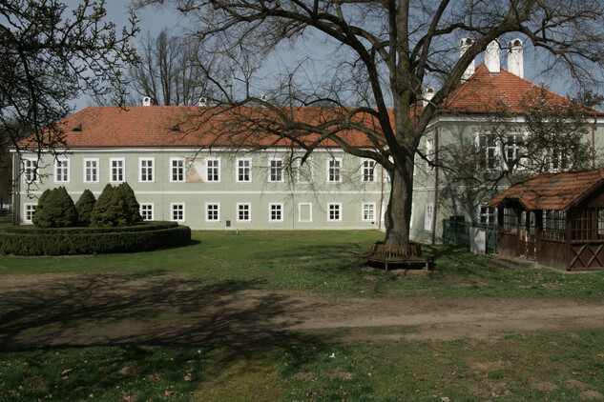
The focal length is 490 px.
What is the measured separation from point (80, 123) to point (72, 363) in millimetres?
32987

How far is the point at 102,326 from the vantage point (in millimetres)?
9055

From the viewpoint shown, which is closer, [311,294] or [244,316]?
[244,316]

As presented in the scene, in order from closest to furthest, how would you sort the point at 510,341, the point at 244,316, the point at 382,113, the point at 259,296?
the point at 510,341, the point at 244,316, the point at 259,296, the point at 382,113

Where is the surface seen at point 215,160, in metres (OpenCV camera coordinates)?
(-6.20, -2.90, 35.31)

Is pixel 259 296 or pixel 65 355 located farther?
pixel 259 296

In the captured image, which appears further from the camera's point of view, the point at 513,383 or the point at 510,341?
the point at 510,341

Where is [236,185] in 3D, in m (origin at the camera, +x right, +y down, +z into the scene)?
(-4.72, -1.13, 35.41)

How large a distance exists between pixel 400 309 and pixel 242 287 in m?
4.50

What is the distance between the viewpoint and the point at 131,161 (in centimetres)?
3509

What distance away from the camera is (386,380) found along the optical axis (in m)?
6.18

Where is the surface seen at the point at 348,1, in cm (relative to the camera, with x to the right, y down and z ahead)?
(144, -617, 1525)

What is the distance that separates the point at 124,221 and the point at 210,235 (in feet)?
27.3

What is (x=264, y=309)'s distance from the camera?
10.6 m

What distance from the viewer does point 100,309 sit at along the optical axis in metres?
10.6

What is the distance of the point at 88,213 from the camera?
85.8 ft

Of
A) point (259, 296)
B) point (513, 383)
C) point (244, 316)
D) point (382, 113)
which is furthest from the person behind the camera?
point (382, 113)

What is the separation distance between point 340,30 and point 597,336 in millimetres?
10260

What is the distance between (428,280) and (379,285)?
1.64 metres

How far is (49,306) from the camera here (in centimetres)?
1078

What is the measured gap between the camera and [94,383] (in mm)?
5914

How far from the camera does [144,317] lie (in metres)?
9.78

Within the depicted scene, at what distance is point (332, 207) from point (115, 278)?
73.5 feet
